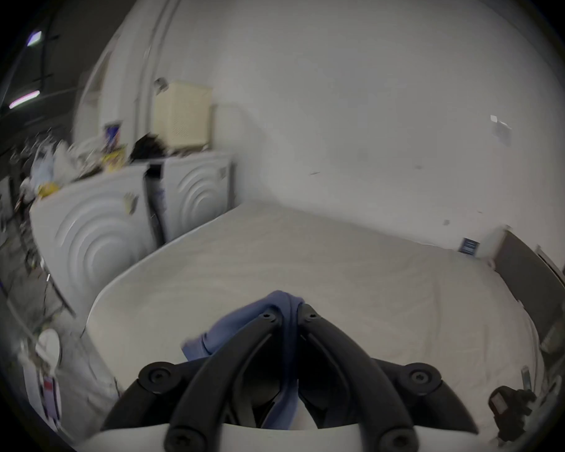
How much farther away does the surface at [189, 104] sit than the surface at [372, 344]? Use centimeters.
54.1
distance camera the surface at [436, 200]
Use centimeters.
83.8
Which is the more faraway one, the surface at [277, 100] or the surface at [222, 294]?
surface at [277, 100]
